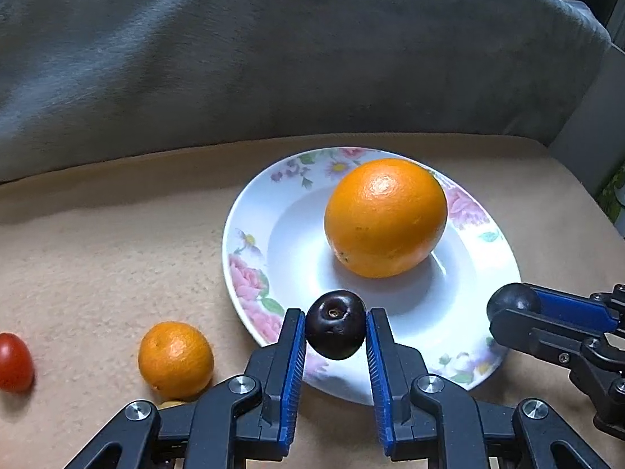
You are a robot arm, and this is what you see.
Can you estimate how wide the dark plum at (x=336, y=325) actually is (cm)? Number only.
2.1

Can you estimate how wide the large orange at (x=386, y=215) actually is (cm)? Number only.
6.9

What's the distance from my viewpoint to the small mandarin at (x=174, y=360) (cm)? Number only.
12.9

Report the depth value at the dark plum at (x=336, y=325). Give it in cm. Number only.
11.1

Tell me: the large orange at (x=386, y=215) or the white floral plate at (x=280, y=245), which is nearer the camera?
large orange

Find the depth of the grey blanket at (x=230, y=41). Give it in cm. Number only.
17.6

